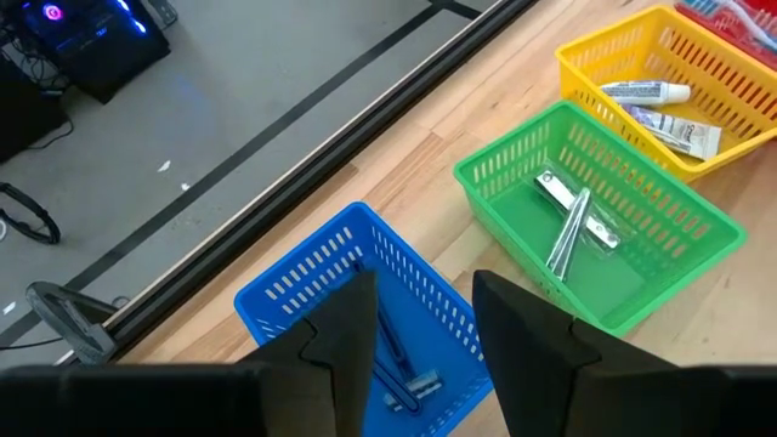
(1) Tell me which is farther from the gripper's fingertips, the blue basket at pixel column 430, row 313 or the yellow basket at pixel column 657, row 46.
Solution: The yellow basket.
(2) To bring the green basket at pixel column 681, row 236 over to the blue basket at pixel column 430, row 313, does the robot need to move it down or up in the image?
Solution: Down.
(3) In the photo, is the blue basket at pixel column 430, row 313 right or left of the red basket at pixel column 719, row 20?
Solution: Left.
(4) For a robot that picked up the blue basket at pixel column 430, row 313, which way would it carry it to reach the green basket at pixel column 681, row 236, left or right in the frame?
Solution: Right.
(5) Would the fingertips move past the red basket at pixel column 719, row 20 with the gripper advancing 5 inches? Yes or no?
Solution: No.
